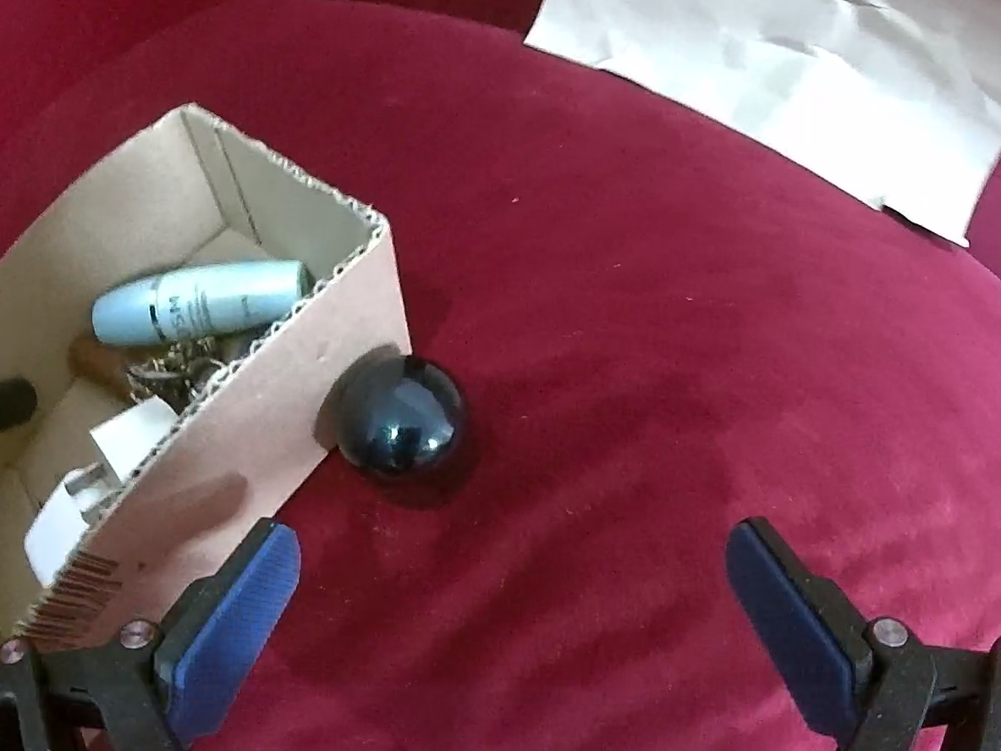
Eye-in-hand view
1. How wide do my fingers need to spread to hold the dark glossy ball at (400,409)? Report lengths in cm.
3.4 cm.
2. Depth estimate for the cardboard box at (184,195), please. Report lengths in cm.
17.0 cm.
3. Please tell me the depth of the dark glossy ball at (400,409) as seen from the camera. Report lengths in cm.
13.0 cm.
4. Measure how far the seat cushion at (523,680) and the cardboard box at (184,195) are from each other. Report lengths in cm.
21.3 cm.
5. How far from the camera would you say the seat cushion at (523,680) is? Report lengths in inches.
5.2 in.
